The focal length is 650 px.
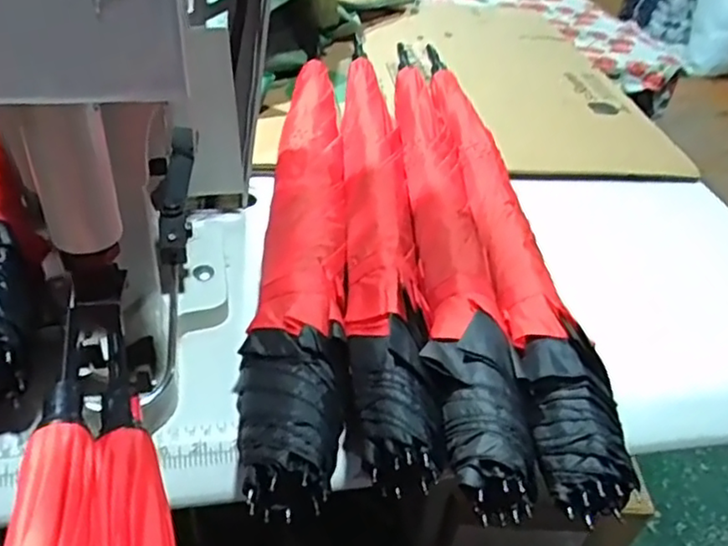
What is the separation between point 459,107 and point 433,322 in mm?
335

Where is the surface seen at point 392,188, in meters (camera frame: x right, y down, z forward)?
(0.025, -0.072, 0.556)

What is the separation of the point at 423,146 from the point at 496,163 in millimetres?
71

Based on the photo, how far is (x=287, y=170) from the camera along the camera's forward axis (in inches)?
23.24

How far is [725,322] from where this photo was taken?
0.824 m

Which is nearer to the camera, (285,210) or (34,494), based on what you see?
(34,494)

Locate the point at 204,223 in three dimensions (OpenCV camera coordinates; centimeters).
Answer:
(-14.4, -4.5, 58.8)

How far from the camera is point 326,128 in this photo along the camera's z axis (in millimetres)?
638

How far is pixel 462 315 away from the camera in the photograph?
1.465ft

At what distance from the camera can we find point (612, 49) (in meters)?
1.045

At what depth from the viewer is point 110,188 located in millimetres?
329

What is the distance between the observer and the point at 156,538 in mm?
305

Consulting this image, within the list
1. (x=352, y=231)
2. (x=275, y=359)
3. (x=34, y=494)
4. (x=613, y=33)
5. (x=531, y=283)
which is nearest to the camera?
(x=34, y=494)

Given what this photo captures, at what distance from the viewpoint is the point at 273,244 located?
514 mm

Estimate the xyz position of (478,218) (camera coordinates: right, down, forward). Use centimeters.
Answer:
(9.9, -4.7, 56.3)

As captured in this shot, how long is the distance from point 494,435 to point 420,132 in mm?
356

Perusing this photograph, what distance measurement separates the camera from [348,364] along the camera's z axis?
1.367 feet

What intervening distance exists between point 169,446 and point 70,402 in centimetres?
8.1

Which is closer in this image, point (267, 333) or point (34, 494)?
point (34, 494)

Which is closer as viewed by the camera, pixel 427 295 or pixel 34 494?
pixel 34 494

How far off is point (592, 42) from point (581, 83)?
239mm

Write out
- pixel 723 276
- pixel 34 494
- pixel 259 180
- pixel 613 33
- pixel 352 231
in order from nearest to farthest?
1. pixel 34 494
2. pixel 352 231
3. pixel 259 180
4. pixel 723 276
5. pixel 613 33

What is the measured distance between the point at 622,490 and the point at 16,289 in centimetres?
38.6
